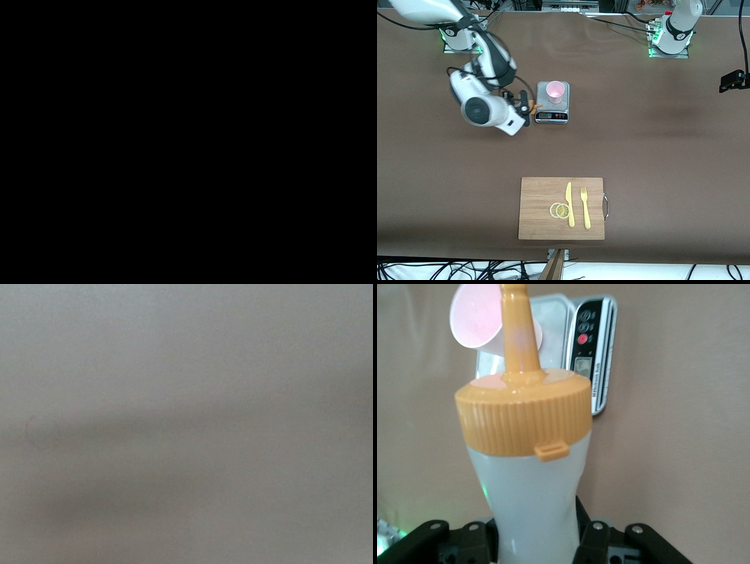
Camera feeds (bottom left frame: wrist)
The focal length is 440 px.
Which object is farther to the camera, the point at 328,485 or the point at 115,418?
the point at 328,485

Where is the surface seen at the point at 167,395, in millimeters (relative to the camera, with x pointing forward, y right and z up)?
(554, -25, 35)

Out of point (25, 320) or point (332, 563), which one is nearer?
point (25, 320)

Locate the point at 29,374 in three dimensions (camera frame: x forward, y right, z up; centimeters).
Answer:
(51.8, -19.1, 6.2)

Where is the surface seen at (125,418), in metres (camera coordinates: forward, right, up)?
(0.552, -0.079, 0.006)

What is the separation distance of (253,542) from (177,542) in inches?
4.31

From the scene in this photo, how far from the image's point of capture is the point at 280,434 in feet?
1.945

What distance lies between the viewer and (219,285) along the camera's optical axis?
1.755 feet

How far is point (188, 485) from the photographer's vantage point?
0.587 meters

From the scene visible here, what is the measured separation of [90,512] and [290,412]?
0.970ft

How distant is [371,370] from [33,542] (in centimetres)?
49.8

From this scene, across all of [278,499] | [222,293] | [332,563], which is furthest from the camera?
[332,563]

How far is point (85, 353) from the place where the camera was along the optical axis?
52.4cm

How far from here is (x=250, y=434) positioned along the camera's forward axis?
58.5 cm

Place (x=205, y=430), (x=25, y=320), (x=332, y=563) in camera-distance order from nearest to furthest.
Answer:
1. (x=25, y=320)
2. (x=205, y=430)
3. (x=332, y=563)

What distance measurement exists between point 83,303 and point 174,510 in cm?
29.2

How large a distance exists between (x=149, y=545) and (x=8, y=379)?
0.293m

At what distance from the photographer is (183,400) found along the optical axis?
559 millimetres

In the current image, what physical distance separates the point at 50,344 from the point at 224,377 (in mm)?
218

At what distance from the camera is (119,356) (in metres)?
0.533

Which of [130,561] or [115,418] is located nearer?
[115,418]

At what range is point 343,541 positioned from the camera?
0.648m

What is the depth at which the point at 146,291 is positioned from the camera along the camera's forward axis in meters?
0.521
